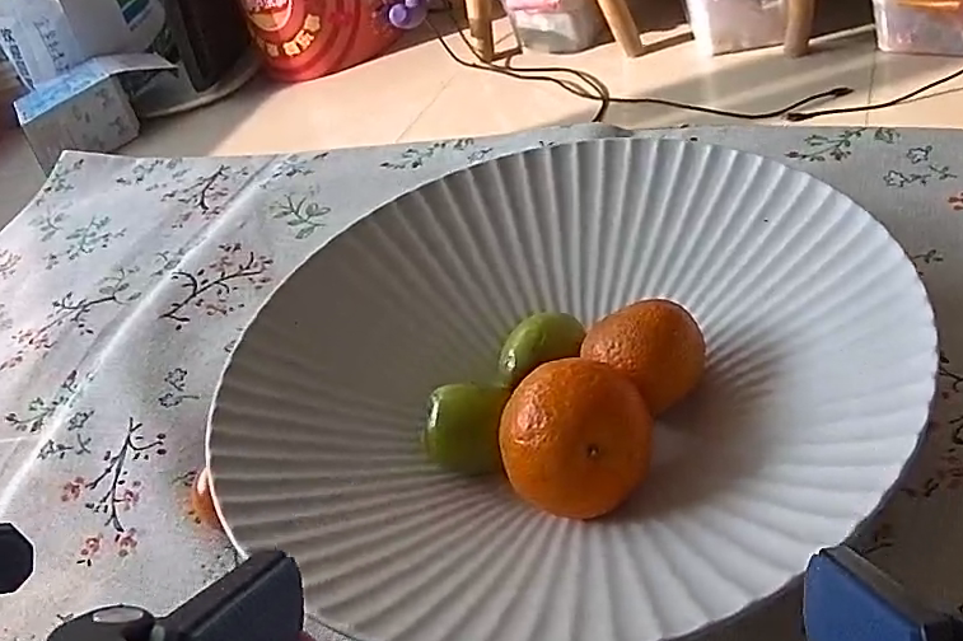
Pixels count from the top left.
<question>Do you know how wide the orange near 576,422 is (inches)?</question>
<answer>~1.5 in</answer>
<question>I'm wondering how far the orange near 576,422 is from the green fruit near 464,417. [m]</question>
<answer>~0.043 m</answer>
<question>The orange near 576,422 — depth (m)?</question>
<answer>~0.235 m</answer>
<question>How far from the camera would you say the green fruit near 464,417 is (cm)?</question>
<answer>~26.5 cm</answer>
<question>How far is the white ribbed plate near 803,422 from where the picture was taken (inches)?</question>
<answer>~9.7 in</answer>
